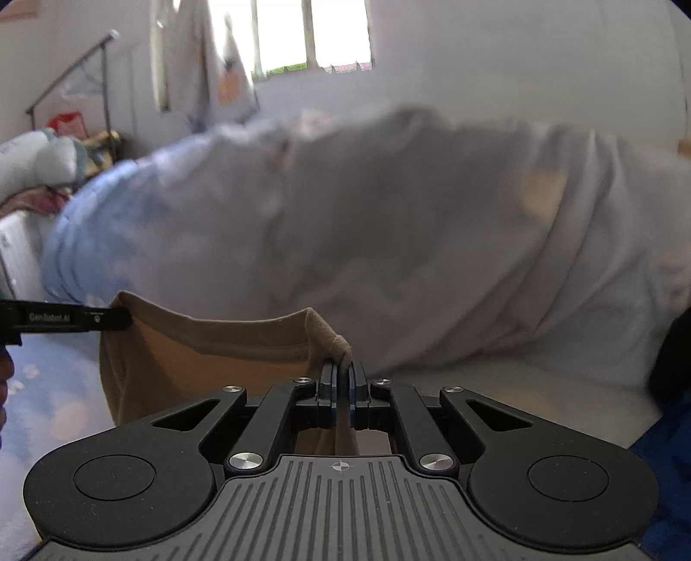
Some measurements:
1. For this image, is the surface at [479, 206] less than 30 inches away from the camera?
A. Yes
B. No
A
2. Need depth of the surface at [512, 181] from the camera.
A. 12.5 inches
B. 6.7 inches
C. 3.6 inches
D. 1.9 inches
A
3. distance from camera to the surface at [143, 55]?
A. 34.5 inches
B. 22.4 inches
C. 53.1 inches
A
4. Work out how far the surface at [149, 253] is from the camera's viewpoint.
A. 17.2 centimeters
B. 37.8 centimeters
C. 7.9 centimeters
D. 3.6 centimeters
B
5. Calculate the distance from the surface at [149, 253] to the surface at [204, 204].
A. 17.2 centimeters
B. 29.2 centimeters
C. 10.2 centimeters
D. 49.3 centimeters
C
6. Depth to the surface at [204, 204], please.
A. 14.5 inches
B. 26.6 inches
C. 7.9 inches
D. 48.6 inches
A
